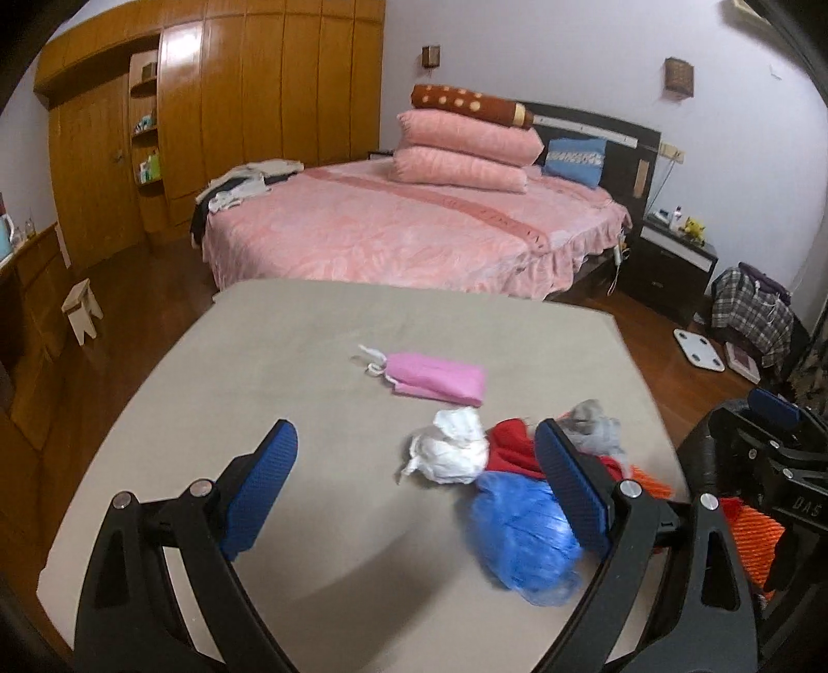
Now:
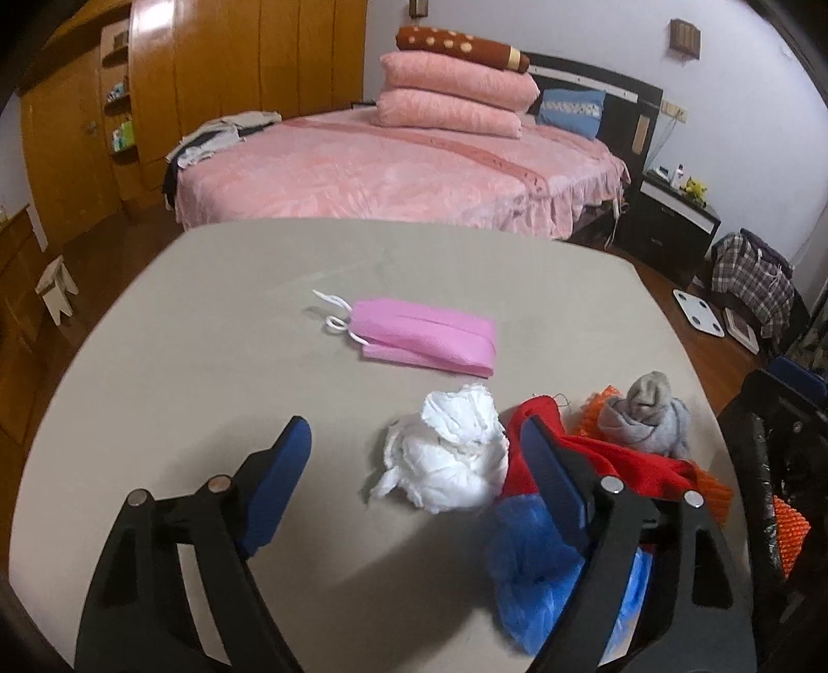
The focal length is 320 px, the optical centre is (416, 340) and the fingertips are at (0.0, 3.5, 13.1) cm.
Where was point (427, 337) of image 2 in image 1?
[437, 379]
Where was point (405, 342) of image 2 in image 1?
[423, 382]
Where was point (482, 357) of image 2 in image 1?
[474, 393]
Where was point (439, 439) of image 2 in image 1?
[444, 437]
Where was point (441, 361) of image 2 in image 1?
[447, 395]
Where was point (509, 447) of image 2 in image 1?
[489, 446]
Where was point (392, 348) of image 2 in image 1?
[414, 386]
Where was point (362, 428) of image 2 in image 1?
[394, 436]
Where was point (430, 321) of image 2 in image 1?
[439, 368]
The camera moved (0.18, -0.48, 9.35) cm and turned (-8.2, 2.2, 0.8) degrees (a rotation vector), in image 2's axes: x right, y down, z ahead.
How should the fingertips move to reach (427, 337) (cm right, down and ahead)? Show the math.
Same point in image 1: (437, 379)
Lens distortion: small
With the camera's turn undone = (437, 379) rotated by (8.2, -2.2, -0.8) degrees = (425, 333)
Parallax in y = 333 − 337 = -4 px, too small to triangulate
Depth ≈ 18.3 cm
Right of the camera = (x − centre x) × depth / focal length = (427 − 416) × 18.3 / 320 = 0.6 cm
Down from the camera = (y − centre y) × depth / focal length = (337 − 340) × 18.3 / 320 = -0.2 cm
From the fingertips = (right, down, depth) − fingertips = (0.6, -0.2, 18.3) − (0.0, 3.5, 13.1) = (0.6, -3.7, 5.2) cm
Would closing now pinch that exact spot? no
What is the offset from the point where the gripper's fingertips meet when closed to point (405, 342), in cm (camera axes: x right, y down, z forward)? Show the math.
Same point in image 1: (423, 382)
Lens distortion: small
With the camera's turn undone = (423, 382) rotated by (8.2, -2.2, -0.8) degrees = (411, 336)
Parallax in x = 411 − 405 = 6 px, too small to triangulate
Depth ≈ 18.5 cm
Right of the camera = (x − centre x) × depth / focal length = (405 − 416) × 18.5 / 320 = -0.6 cm
Down from the camera = (y − centre y) × depth / focal length = (342 − 340) × 18.5 / 320 = 0.1 cm
From the fingertips = (right, down, depth) − fingertips = (-0.6, 0.1, 18.5) − (0.0, 3.5, 13.1) = (-0.6, -3.4, 5.4) cm
Would closing now pinch that exact spot? no
